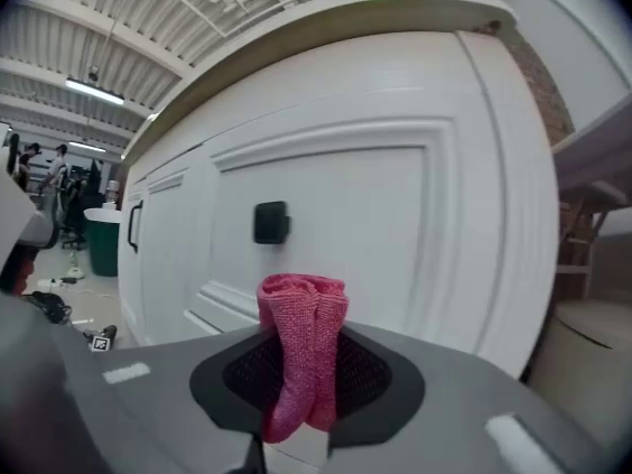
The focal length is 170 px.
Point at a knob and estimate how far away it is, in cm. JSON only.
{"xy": [270, 221], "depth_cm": 12.1}
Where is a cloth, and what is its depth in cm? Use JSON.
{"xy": [301, 343], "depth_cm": 8.0}
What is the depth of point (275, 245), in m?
0.140
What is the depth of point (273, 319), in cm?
8.8
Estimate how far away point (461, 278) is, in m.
0.083
